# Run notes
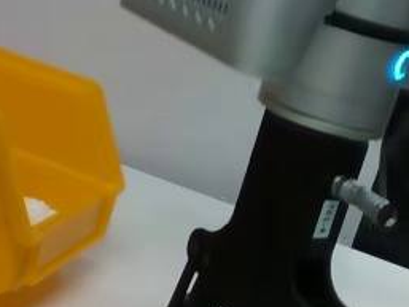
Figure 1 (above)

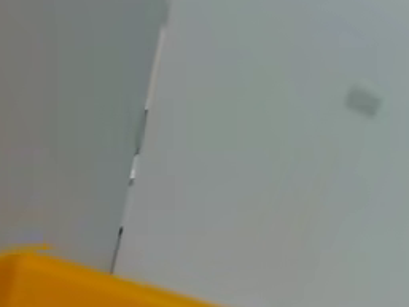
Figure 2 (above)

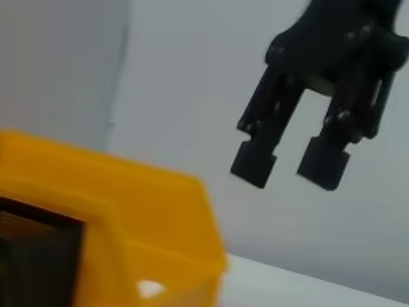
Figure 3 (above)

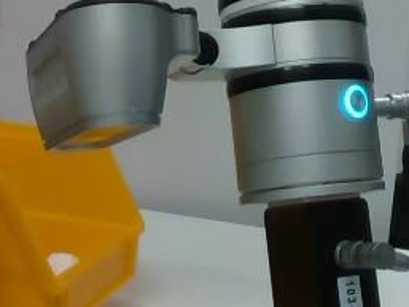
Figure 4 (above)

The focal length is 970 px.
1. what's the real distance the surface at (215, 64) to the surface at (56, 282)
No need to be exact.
22 cm.
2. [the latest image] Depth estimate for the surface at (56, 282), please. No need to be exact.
55 cm.
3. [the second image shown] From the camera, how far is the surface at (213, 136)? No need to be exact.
89 cm.
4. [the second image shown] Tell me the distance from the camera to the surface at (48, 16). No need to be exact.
72 cm.
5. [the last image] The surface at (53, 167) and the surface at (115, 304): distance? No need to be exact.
11 cm.
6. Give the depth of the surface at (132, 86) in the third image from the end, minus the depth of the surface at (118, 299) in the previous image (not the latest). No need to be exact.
25 cm.
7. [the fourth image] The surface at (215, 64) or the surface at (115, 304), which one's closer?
The surface at (215, 64).
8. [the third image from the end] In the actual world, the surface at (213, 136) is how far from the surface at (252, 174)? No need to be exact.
5 cm.
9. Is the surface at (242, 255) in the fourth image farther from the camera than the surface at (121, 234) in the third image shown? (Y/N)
Y.
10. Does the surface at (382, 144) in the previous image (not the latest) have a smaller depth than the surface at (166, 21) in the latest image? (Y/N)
N.
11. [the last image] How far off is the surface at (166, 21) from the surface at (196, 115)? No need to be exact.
59 cm.
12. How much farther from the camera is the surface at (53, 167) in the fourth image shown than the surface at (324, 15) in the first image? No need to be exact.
30 cm.
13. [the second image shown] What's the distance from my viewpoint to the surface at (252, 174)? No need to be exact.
88 cm.
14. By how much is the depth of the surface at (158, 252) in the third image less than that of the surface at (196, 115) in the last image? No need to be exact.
19 cm.
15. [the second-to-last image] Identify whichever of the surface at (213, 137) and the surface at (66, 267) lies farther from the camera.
The surface at (213, 137).
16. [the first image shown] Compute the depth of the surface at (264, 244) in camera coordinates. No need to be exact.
41 cm.
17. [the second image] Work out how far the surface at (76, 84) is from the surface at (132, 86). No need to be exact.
10 cm.
